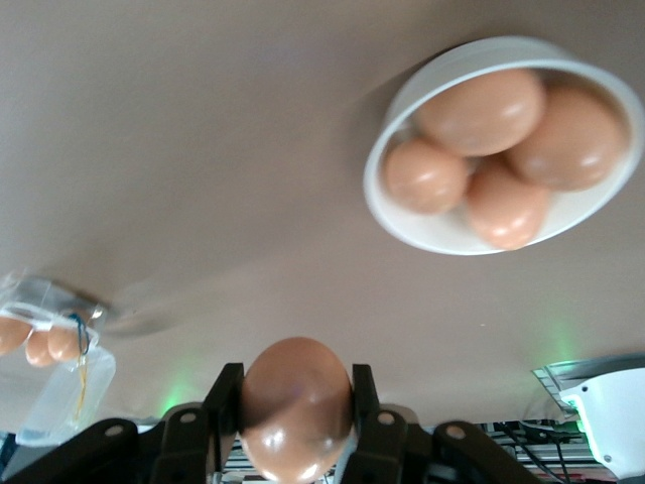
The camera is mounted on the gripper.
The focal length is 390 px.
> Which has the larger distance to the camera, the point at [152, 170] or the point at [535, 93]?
The point at [152, 170].
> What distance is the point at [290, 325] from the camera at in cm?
44.4 centimeters.
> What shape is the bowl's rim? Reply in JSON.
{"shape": "round"}
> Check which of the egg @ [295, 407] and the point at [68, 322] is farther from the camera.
The point at [68, 322].
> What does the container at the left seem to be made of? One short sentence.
It seems to be made of clear plastic.
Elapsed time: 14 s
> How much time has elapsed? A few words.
14 seconds
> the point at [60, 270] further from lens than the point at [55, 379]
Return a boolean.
False
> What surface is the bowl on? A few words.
A plain, light greyish-beige surface
